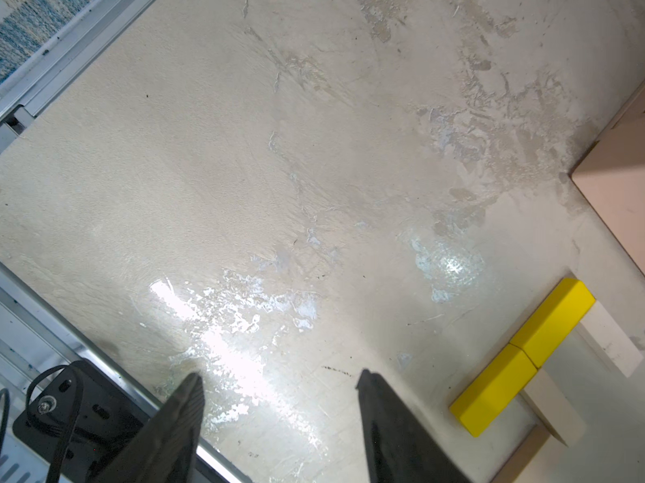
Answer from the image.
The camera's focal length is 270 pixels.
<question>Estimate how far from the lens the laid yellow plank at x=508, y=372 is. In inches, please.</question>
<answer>11</answer>
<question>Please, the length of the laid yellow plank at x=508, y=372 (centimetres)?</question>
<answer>9</answer>
